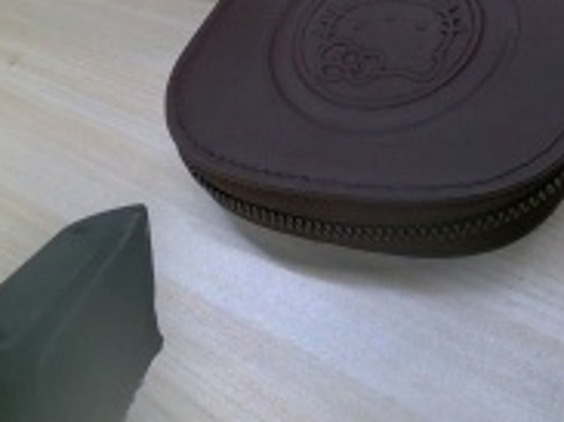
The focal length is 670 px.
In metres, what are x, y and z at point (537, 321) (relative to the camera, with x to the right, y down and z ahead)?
(0.056, 0.024, 0.141)

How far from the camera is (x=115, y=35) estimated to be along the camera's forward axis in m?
0.247

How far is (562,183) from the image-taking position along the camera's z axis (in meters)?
0.145

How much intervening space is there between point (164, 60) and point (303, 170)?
9.9 cm

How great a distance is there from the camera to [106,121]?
223 mm

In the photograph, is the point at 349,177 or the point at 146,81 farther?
the point at 146,81

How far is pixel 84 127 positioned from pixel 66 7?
70 mm

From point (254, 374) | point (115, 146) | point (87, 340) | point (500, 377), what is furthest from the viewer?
point (115, 146)

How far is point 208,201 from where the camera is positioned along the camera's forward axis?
0.190m

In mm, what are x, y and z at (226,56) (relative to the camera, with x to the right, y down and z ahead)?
(-14, -40, 176)

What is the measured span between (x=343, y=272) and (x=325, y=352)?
0.021 metres

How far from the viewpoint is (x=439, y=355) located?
0.477 feet

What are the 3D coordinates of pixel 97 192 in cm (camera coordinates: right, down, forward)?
(-5.5, -0.6, 20.7)

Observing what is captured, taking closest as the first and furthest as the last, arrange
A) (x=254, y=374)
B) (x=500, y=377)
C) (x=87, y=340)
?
(x=87, y=340) → (x=500, y=377) → (x=254, y=374)

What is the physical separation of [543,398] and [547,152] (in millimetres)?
51

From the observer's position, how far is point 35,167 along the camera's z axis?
22.2cm

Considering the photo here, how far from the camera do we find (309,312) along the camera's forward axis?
0.162 metres

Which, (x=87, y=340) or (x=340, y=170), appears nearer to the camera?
(x=87, y=340)

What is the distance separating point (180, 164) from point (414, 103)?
7.9cm

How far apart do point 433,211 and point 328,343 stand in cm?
4.1

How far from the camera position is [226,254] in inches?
7.04

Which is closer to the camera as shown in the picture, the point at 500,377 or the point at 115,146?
the point at 500,377

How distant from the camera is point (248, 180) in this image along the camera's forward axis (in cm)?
15.6
